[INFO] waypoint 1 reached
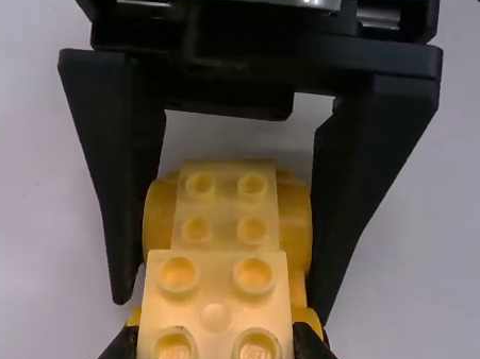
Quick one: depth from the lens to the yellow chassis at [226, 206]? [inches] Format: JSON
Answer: {"estimate_in": 4.4}
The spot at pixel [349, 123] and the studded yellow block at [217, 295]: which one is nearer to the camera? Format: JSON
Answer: {"estimate": "studded yellow block at [217, 295]"}
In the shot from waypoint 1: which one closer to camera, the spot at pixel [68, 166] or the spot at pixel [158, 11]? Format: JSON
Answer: {"estimate": "spot at pixel [158, 11]"}
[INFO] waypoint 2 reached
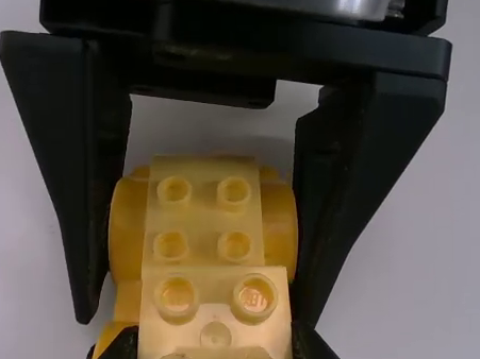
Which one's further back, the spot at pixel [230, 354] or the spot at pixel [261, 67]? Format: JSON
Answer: {"estimate": "spot at pixel [261, 67]"}
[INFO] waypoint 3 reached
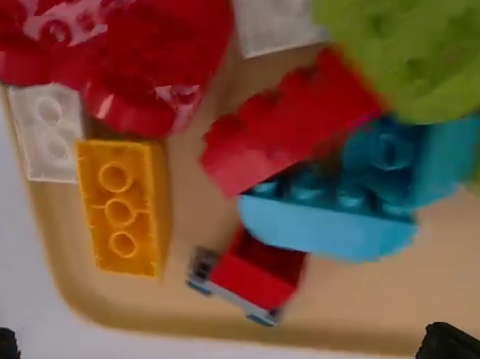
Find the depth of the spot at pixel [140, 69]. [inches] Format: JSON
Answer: {"estimate_in": 5.9}
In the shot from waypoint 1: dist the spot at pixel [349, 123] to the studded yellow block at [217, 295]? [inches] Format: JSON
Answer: {"estimate_in": 2.4}
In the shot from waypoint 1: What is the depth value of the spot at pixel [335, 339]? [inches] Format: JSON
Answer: {"estimate_in": 5.6}
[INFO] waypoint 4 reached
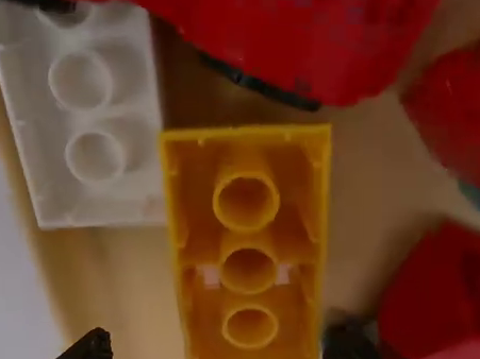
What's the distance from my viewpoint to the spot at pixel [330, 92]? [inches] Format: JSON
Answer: {"estimate_in": 2.8}
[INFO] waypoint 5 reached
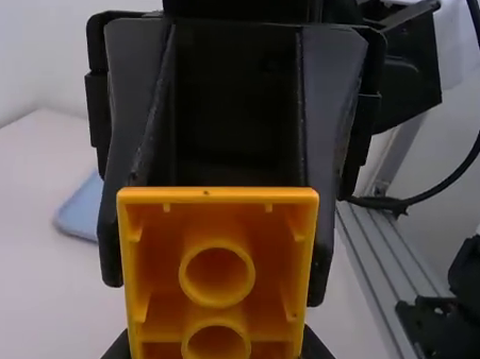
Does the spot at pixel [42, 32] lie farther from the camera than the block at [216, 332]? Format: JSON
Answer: {"estimate": true}
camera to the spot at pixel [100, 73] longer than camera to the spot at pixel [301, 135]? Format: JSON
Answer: {"estimate": true}
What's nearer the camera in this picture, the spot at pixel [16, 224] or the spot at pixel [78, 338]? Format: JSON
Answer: {"estimate": "spot at pixel [78, 338]"}
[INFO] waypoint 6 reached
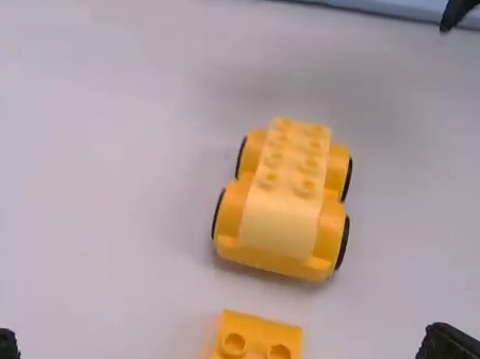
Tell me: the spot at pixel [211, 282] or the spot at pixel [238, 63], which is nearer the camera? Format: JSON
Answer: {"estimate": "spot at pixel [211, 282]"}
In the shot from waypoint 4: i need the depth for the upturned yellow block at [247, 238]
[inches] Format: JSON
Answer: {"estimate_in": 3.5}
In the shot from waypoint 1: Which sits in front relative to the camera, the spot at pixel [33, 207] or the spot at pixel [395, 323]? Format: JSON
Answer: {"estimate": "spot at pixel [395, 323]"}
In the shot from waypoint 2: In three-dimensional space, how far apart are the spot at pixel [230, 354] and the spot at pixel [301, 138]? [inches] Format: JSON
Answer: {"estimate_in": 3.4}
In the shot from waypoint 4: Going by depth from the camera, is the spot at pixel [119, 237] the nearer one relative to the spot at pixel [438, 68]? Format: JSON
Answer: {"estimate": false}
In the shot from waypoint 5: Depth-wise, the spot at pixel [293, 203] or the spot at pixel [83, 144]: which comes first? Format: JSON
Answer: {"estimate": "spot at pixel [293, 203]"}
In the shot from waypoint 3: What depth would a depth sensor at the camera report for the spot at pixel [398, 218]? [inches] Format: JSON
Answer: {"estimate_in": 6.1}
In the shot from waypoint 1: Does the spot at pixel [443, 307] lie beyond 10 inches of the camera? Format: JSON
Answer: {"estimate": false}
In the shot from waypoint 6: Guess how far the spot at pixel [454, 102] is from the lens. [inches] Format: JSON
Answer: {"estimate_in": 13.8}
